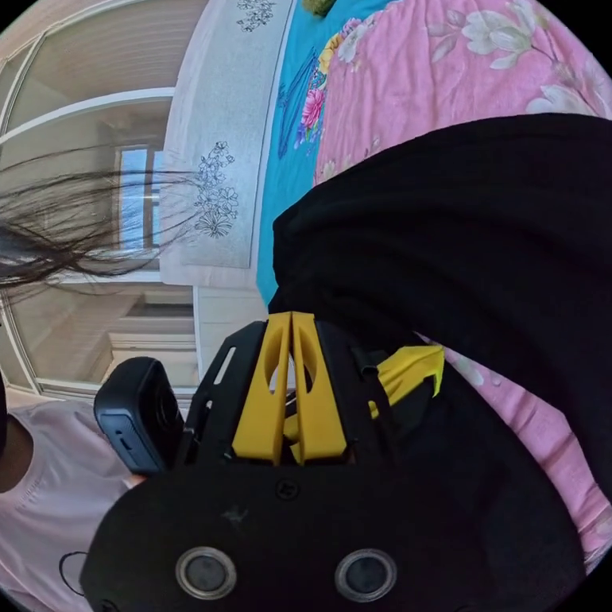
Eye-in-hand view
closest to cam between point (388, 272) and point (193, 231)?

point (388, 272)

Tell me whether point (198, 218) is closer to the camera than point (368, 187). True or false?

false

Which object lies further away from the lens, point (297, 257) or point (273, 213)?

point (273, 213)

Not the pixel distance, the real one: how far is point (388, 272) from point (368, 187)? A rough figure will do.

0.15 m

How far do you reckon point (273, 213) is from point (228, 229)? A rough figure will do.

0.34 m

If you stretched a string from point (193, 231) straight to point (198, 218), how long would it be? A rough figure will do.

0.08 m

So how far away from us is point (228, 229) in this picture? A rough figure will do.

1.18 m

